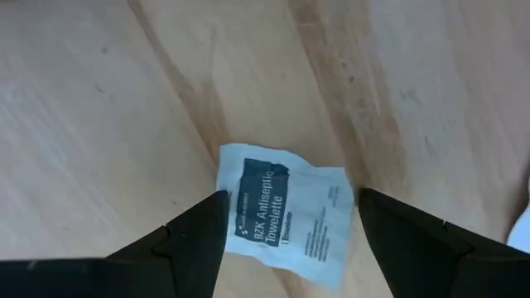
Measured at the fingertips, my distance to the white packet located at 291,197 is 0.006 metres.
